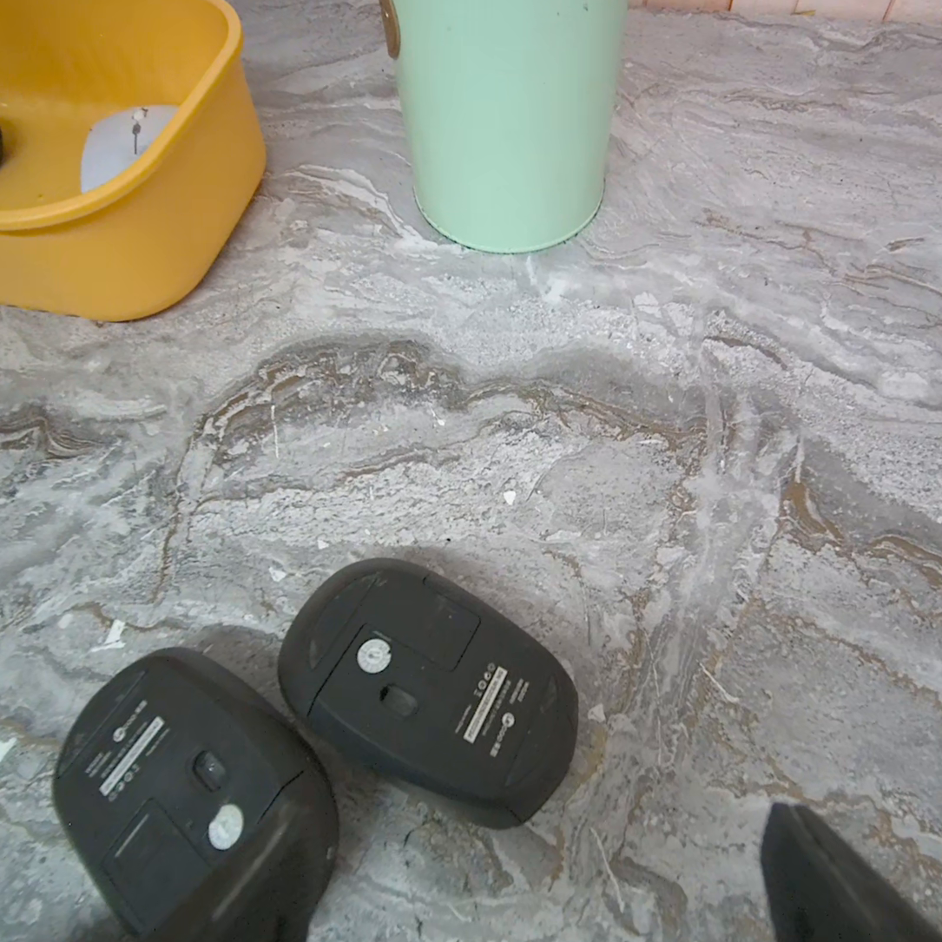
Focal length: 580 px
[request] Going straight to the black mouse seen at <413, 675> from the white mouse seen at <118, 140>, does the wrist move toward the image's right or left side?
[reply] right
[request] Placing cropped thumbnails of the black mouse seen at <413, 675> and the white mouse seen at <118, 140> side by side in their original left-to-right order, which would be at the left end, the black mouse seen at <413, 675> or the white mouse seen at <118, 140>?
[reply] the white mouse
[request] Using screen coordinates where y increases downward, is the dy needed to move a cursor from the white mouse seen at <118, 140> to the black mouse seen at <413, 675> positive or negative?
[reply] positive
[request] If the white mouse seen at <118, 140> and the black mouse seen at <413, 675> were lined up directly in front of the lens without changing how far each is from it, which would stay fully visible, the black mouse seen at <413, 675> or the white mouse seen at <118, 140>?
[reply] the black mouse
[request] Suppose you tipped the photo onto its side so its top edge faced right. Which of the mint-green pen cup seen at <505, 57> or the black mouse seen at <413, 675> would sit nearer the left edge?
[reply] the black mouse
